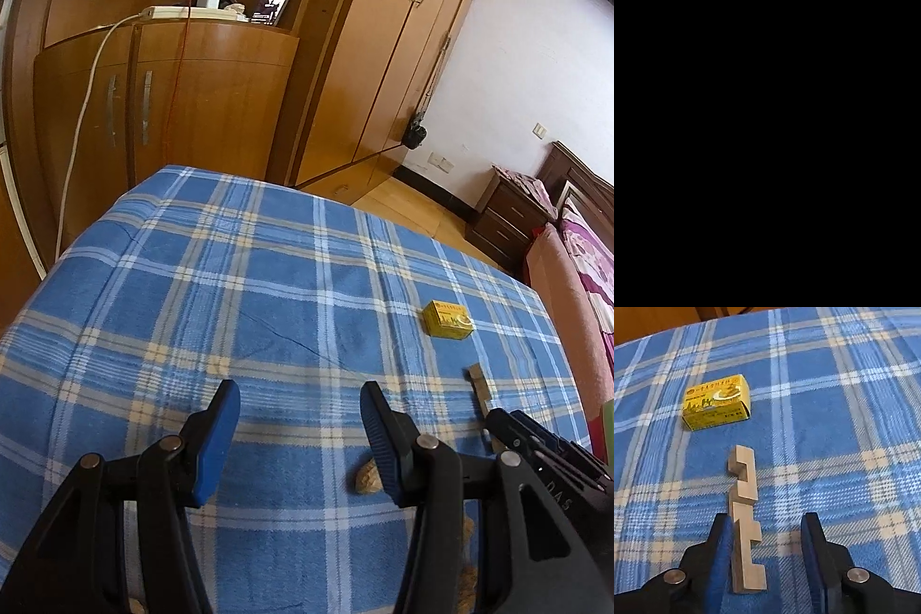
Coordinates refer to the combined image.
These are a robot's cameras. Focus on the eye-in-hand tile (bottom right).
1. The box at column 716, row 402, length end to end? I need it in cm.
Roughly 4.5 centimeters.
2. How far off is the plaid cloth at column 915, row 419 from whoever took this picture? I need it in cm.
Roughly 15.1 centimeters from the viewpoint.
